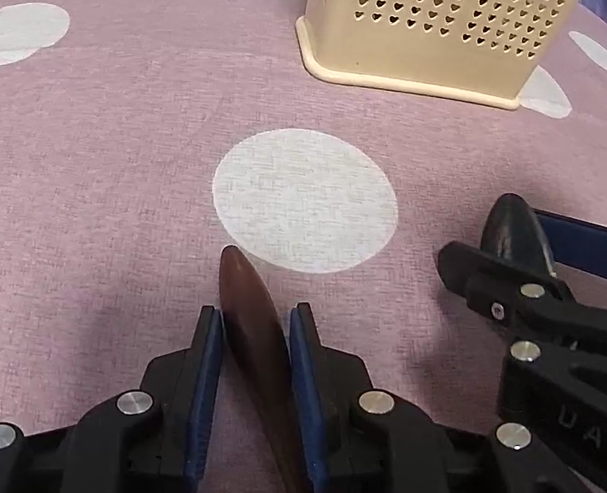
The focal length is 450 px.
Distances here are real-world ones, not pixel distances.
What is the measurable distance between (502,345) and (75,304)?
0.144 meters

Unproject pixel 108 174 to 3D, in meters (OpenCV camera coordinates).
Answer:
(-0.071, -0.026, 0.153)

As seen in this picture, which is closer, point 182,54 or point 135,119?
point 135,119

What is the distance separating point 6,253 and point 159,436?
94mm

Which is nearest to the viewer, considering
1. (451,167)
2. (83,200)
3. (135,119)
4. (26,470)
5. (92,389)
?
(26,470)

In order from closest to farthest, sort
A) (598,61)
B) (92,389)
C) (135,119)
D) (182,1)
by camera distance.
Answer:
1. (92,389)
2. (135,119)
3. (182,1)
4. (598,61)

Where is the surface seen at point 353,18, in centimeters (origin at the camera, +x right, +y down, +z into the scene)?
(2.5, -10.1, 18.3)

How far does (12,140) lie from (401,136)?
16.9cm

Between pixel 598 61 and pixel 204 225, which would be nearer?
pixel 204 225

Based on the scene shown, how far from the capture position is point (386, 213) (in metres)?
0.171

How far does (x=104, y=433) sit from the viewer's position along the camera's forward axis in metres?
0.068

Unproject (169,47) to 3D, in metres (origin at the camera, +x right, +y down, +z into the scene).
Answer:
(-0.066, -0.098, 0.201)

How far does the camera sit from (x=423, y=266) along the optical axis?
0.161 metres

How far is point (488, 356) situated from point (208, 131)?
0.451 feet

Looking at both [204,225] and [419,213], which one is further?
[419,213]

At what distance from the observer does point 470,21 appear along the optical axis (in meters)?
0.186

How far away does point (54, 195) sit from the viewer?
14.2 cm

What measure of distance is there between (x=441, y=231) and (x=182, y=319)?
103 millimetres

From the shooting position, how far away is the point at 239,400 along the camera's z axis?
0.122 meters

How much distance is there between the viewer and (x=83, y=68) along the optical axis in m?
0.181

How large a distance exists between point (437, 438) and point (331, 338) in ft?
0.226

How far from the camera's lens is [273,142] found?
17.8 centimetres

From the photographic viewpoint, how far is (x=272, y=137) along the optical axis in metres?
0.180
